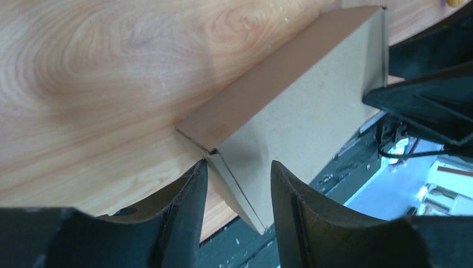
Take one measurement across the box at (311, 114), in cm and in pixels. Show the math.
True size ≈ 9.7 cm
Opposite edges: (267, 56), (338, 149)
Apparent size = √((338 − 267)² + (149 − 56)²) = 117 px
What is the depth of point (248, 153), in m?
0.14
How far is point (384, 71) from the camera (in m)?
0.22
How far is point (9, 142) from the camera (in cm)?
11.6
